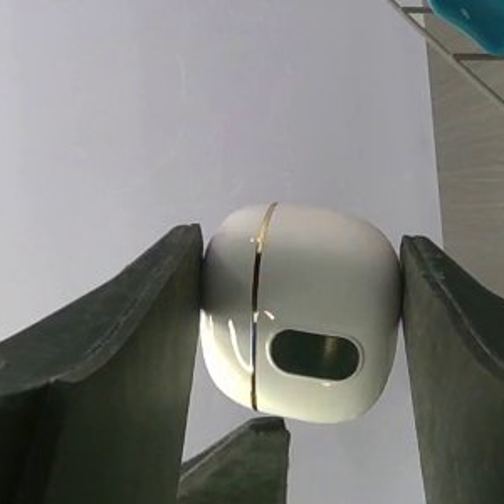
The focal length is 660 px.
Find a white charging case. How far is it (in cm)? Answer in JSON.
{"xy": [301, 279], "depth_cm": 13.7}
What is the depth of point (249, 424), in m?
0.238
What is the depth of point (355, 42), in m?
0.867
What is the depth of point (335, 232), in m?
0.141
